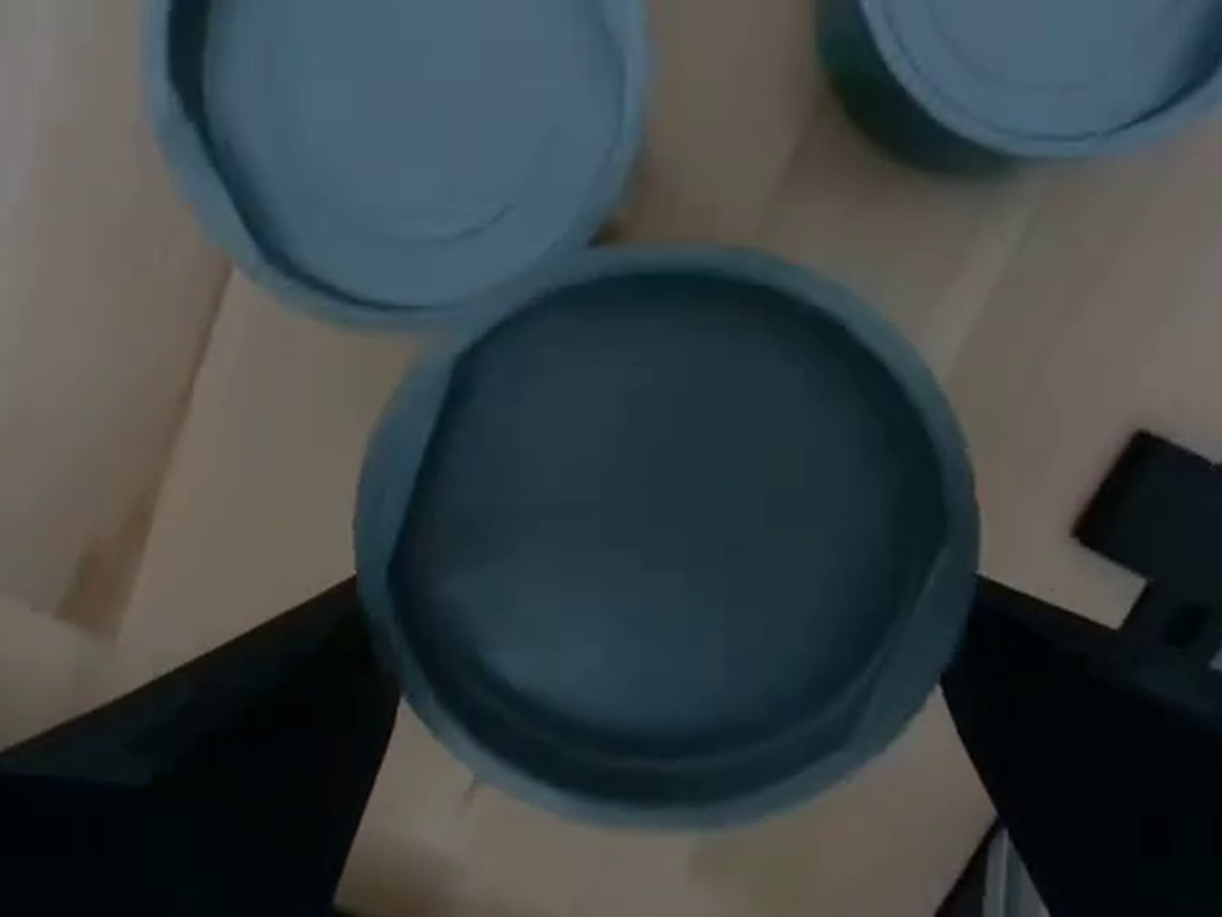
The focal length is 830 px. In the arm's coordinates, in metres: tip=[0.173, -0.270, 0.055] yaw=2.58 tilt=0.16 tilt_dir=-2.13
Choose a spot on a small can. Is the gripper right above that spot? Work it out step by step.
Small can: at (665, 523)
Going straight down, the gripper lands at: (682, 610)
Error right in the picture ≈ -0.003 m
Error up in the picture ≈ 0.016 m
Picture right, in the arm's axes = (cos(yaw), sin(yaw)) = (cos(2.58), sin(2.58)) = (-0.846, 0.533)
Picture up, in the arm's axes = (-sin(yaw), cos(yaw)) = (-0.533, -0.846)
Move = error right · picture right + error up · picture up = -0.003 · (-0.846, 0.533) + 0.016 · (-0.533, -0.846) = (-0.006, -0.015) m
New position = tip + move = (0.173, -0.270) + (-0.006, -0.015) = (0.167, -0.285) m
Length of the move = √((-0.006)² + (-0.015)²) = 0.016 m
Lined up (within 0.02 m)? 0.016 < 0.02, so yes
